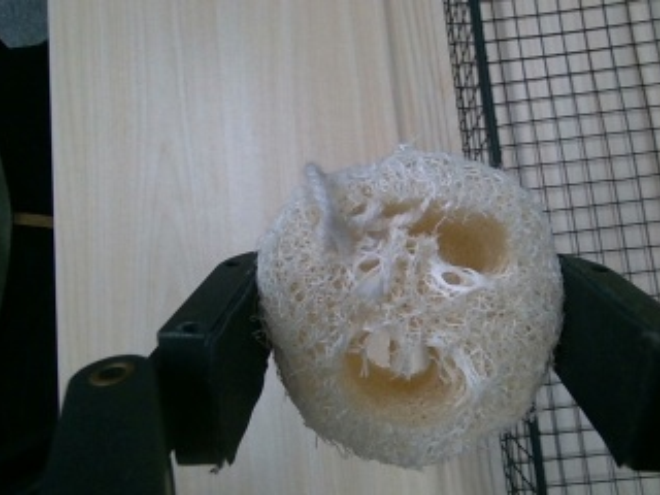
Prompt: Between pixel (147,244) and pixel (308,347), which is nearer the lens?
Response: Pixel (308,347).

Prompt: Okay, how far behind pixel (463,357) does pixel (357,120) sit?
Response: Around 18.5cm.

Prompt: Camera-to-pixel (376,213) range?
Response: Around 7.9cm.

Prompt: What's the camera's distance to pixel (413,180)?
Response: Around 8.0cm.

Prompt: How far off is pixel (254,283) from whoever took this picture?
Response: Around 8.6cm.

